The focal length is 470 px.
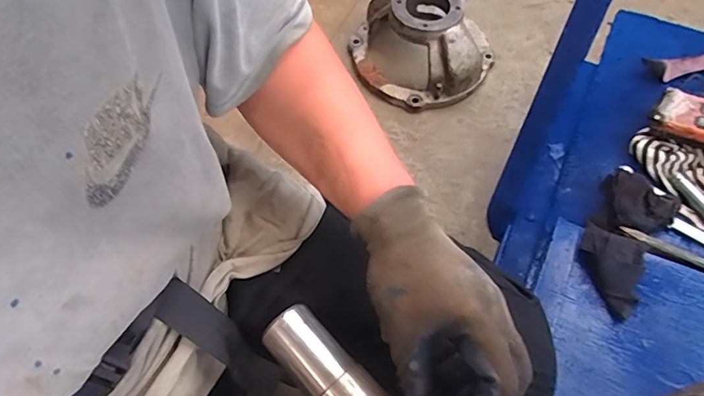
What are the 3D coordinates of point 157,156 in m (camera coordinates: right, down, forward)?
(-0.111, -0.024, 0.275)

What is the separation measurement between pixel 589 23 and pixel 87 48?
588 mm

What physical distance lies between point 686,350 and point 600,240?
6.53 inches

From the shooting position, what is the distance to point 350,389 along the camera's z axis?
1.139ft

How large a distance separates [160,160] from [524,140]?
1.775 feet

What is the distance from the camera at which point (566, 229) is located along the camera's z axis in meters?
0.658

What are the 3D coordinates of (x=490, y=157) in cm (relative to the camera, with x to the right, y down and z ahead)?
(29.6, -8.7, 100.0)

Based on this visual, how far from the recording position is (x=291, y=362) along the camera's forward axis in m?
0.361

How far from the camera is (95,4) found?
0.700 feet

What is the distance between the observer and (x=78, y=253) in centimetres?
25.4

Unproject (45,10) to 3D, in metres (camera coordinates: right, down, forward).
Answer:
(-0.124, -0.076, 0.194)

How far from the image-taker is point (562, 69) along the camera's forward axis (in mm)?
633

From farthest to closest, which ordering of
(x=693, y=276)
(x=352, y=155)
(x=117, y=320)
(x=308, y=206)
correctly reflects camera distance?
1. (x=693, y=276)
2. (x=308, y=206)
3. (x=352, y=155)
4. (x=117, y=320)

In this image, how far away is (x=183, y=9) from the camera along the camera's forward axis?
11.71 inches

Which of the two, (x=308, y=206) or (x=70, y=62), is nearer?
(x=70, y=62)

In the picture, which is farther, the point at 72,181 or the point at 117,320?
the point at 117,320

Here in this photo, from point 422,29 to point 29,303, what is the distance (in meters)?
0.907

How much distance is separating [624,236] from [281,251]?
0.487 meters

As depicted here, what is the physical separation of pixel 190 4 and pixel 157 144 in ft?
0.307

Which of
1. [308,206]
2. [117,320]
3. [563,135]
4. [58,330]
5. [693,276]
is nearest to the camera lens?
[58,330]

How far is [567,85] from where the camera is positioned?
63.5cm

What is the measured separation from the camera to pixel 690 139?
0.701 meters
